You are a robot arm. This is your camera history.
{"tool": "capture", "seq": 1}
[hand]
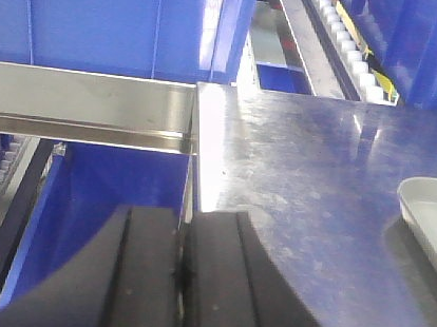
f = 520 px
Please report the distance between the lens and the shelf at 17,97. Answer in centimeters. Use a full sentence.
The distance between the lens and the shelf at 17,97 is 58.2cm.

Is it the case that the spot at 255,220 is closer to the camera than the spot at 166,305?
no

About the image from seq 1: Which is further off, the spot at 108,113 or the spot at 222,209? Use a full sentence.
Between the spot at 108,113 and the spot at 222,209, the object deeper in the scene is the spot at 108,113.

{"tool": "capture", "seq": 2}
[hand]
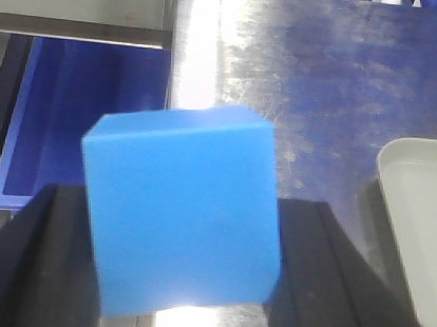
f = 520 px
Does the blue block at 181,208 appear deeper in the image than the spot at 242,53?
no

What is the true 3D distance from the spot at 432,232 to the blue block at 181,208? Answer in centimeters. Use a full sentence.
The distance separating the spot at 432,232 and the blue block at 181,208 is roughly 29.6cm.

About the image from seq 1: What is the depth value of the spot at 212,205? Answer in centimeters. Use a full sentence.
The spot at 212,205 lies at roughly 38.4cm from the camera.

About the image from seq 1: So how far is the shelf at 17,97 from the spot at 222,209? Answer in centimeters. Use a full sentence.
The actual distance between the shelf at 17,97 and the spot at 222,209 is close to 32.4cm.

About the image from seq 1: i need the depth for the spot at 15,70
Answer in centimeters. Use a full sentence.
The estimated depth of the spot at 15,70 from the camera is 55.8cm.

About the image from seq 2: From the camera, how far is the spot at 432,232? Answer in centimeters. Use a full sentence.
The z-distance from the camera to the spot at 432,232 is 35.2cm.

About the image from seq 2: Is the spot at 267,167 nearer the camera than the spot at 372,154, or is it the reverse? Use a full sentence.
Depth-wise, of the spot at 267,167 and the spot at 372,154, the nearer is the spot at 267,167.

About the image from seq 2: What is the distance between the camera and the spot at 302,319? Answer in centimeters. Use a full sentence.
Measured from the camera, the spot at 302,319 is 8.3cm away.

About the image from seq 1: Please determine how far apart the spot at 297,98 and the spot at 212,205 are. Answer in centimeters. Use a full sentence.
A string stretched from the spot at 297,98 to the spot at 212,205 would measure 23.6cm.

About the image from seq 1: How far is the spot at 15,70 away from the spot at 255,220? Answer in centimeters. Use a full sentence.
The distance separating the spot at 15,70 and the spot at 255,220 is roughly 34.2cm.

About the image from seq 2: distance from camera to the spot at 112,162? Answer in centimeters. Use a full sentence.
The depth at the spot at 112,162 is 9.0cm.

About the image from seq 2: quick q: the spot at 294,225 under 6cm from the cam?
no

